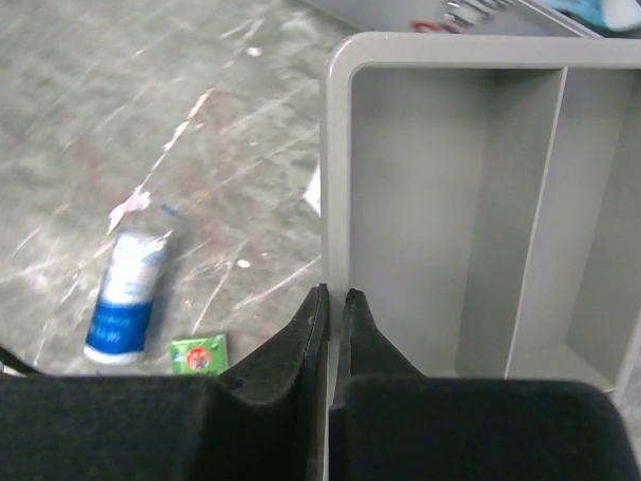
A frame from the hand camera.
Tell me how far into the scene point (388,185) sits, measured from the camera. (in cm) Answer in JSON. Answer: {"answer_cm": 16.5}
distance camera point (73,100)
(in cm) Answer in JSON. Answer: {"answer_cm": 30.5}
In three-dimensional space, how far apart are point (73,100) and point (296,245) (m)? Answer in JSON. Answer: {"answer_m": 0.171}
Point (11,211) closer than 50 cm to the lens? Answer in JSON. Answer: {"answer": true}
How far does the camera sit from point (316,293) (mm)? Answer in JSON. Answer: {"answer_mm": 134}
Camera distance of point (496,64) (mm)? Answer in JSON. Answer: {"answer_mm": 124}
